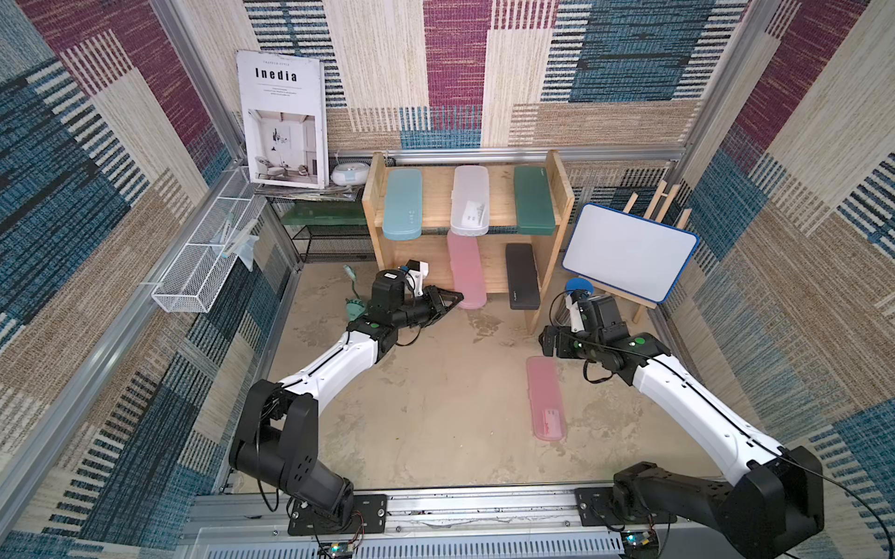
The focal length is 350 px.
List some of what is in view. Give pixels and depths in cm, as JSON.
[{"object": "translucent white pencil case", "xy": [469, 204], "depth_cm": 70.4}, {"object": "dark green pencil case", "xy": [534, 215], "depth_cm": 69.9}, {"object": "small whiteboard on easel", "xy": [634, 260], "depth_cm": 92.9}, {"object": "teal giraffe desk lamp", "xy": [350, 273], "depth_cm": 87.4}, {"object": "Inedia magazine", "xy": [285, 109], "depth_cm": 78.2}, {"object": "black wire mesh rack", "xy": [315, 242], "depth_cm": 120.7}]
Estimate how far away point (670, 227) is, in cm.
91.3
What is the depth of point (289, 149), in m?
0.815
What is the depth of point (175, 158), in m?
0.738
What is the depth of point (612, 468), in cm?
80.5
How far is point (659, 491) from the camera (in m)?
0.592
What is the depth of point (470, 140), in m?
0.948
